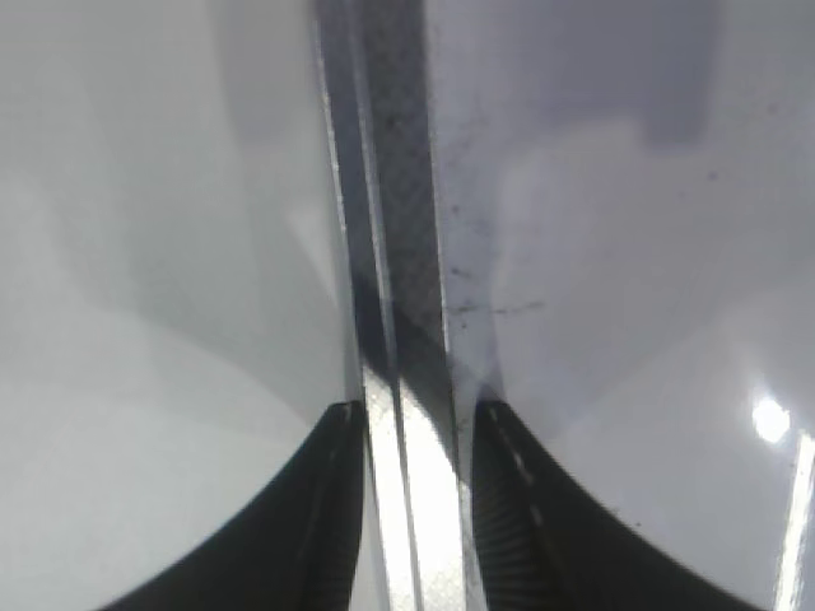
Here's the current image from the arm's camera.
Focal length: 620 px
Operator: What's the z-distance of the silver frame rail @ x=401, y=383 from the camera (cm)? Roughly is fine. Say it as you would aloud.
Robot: Twelve centimetres
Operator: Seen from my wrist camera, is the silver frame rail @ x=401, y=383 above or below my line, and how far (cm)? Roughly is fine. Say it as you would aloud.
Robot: One centimetre up
